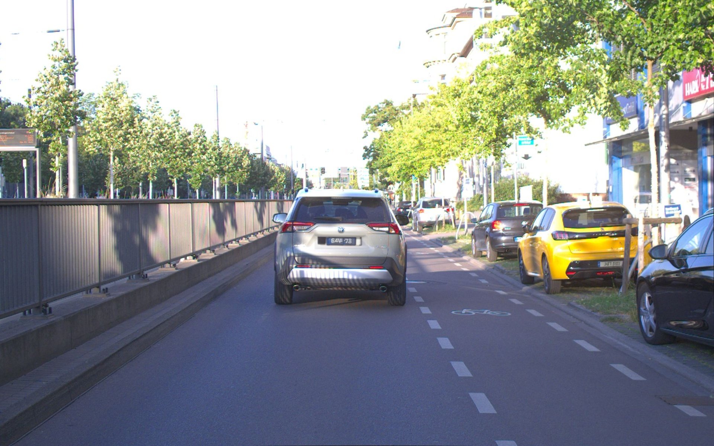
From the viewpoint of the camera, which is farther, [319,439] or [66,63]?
[66,63]

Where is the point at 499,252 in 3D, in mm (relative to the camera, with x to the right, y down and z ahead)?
(3487, 802, 30561)

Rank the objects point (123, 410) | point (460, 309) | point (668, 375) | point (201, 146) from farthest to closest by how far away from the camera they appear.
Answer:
1. point (201, 146)
2. point (460, 309)
3. point (668, 375)
4. point (123, 410)

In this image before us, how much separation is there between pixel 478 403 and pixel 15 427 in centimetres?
360

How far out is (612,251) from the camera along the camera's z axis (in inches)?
786

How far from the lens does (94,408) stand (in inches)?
359

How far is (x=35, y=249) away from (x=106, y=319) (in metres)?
1.94

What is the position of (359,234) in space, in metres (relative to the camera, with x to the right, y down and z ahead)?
(0.07, 0.21, 16.72)

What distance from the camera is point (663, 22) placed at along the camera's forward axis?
16.6 meters

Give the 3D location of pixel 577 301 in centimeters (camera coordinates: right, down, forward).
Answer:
(335, 125, 1912)

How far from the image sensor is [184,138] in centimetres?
7011

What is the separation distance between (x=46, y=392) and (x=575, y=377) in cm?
466

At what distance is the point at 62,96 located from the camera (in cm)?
4053

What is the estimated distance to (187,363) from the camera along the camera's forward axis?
11.7 meters

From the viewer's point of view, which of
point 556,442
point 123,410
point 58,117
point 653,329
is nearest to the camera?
point 556,442

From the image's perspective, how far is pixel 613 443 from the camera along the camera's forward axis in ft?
26.6

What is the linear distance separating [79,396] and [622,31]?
963cm

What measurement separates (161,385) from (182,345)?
281cm

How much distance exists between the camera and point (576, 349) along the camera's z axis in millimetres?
13217

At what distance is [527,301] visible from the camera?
19.5 metres

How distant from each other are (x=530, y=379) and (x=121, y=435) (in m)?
4.15

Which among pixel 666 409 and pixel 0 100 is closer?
pixel 666 409

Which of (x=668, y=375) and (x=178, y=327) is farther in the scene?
(x=178, y=327)
